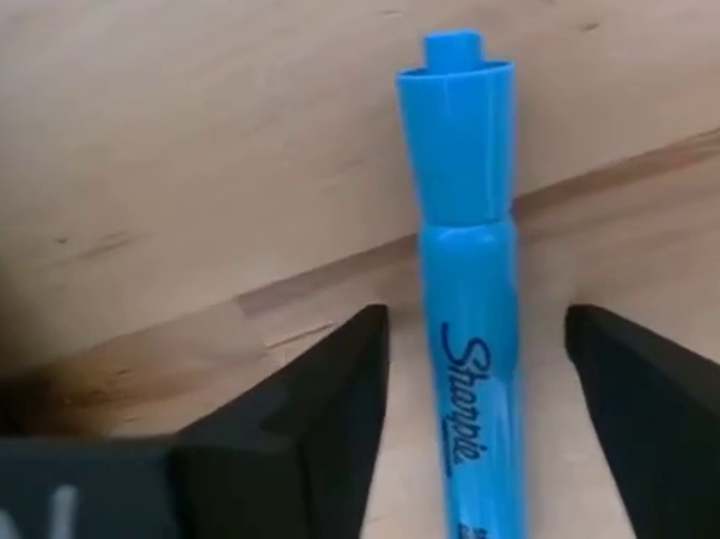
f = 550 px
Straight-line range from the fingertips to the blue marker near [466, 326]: 20 mm.
